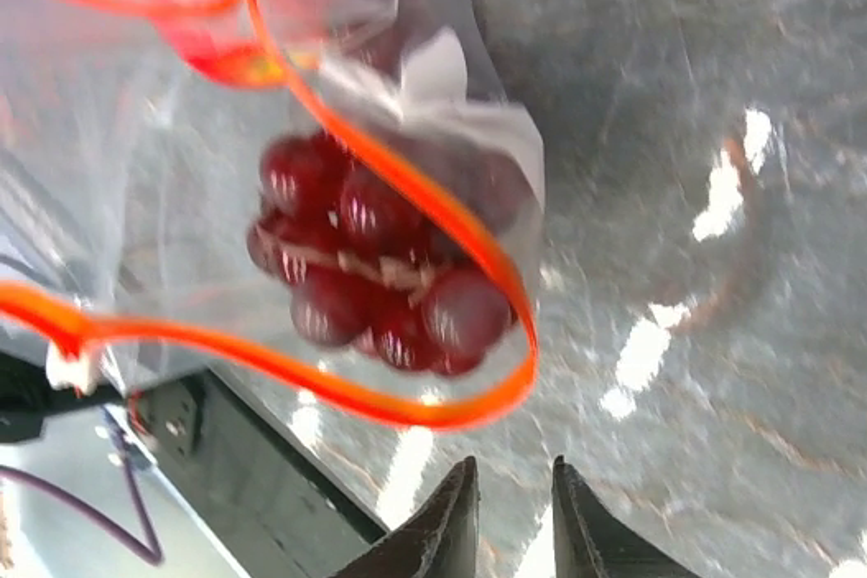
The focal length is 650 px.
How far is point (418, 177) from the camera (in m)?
0.14
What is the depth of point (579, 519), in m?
0.11
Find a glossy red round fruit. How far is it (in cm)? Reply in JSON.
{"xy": [466, 312], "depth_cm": 14.4}
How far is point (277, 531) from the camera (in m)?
0.41
